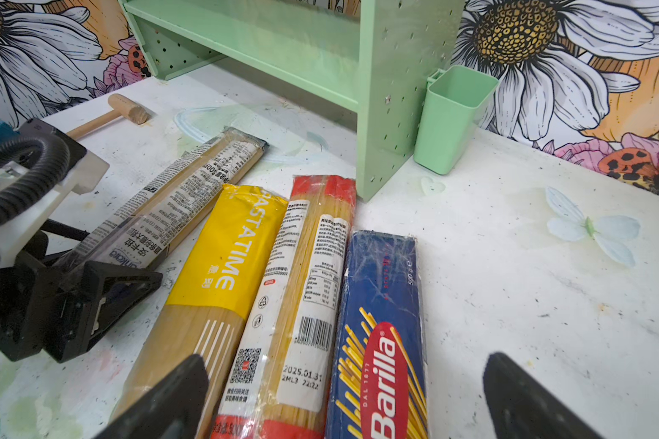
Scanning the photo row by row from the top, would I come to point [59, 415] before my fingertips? No.
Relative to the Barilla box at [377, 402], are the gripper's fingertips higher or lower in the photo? The gripper's fingertips are higher in the photo.
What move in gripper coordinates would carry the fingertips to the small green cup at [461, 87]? Using the gripper's own axes, the move from the fingertips to the small green cup at [461, 87] is 16.1 cm right, 4.9 cm up and 34.2 cm forward.
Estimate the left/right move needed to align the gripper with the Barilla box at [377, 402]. Roughly 2.3 cm right for the Barilla box at [377, 402].
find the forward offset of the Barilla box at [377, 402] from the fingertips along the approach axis I'd say 5.2 cm.
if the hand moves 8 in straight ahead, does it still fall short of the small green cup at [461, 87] Yes
